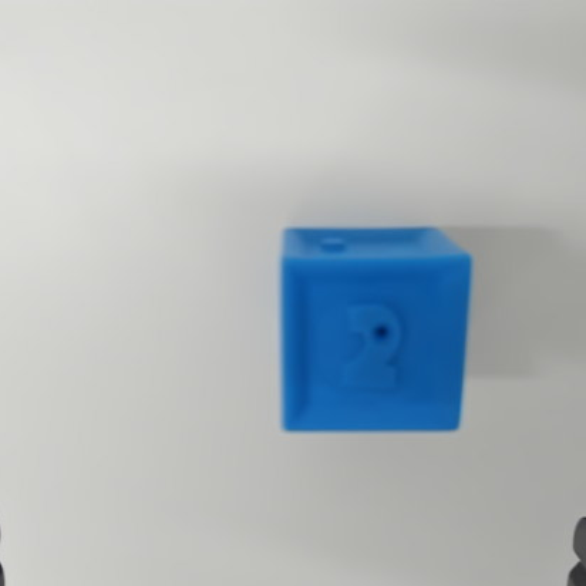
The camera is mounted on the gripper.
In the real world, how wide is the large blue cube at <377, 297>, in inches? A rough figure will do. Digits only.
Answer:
2
